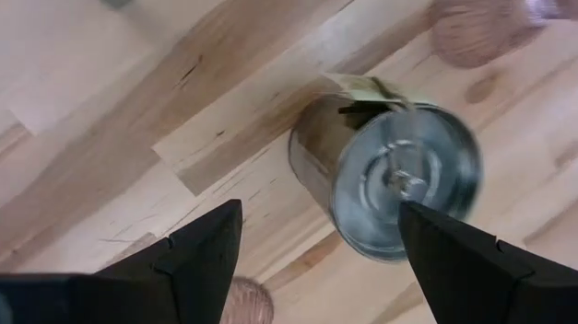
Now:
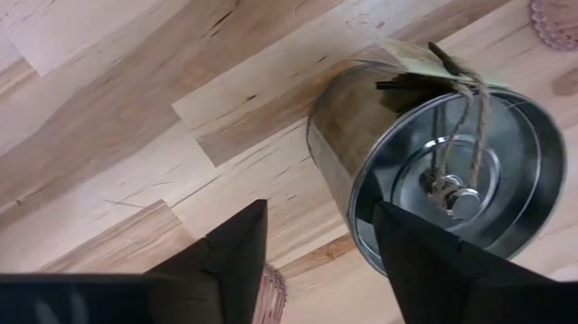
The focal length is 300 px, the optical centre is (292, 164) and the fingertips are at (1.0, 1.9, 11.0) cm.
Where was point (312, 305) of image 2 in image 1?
[299, 312]
